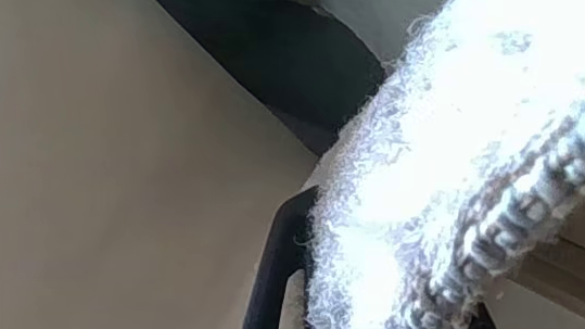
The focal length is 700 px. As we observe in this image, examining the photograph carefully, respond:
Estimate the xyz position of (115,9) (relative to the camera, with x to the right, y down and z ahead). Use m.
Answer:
(-0.074, -0.065, 0.303)

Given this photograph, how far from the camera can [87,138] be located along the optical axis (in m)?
0.32

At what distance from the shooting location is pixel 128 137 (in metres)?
0.33

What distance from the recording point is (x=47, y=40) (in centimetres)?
28.7

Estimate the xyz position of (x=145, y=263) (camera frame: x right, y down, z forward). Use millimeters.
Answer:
(-77, 52, 368)

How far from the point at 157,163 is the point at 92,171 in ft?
0.12

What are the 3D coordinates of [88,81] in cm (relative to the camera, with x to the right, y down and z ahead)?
(-8.7, -3.5, 30.6)

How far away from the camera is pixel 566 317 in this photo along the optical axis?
0.78m

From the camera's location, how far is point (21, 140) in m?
0.29

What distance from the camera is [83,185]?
0.32m

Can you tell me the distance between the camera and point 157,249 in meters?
0.37

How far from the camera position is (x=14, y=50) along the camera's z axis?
279mm

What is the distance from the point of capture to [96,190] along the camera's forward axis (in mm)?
329
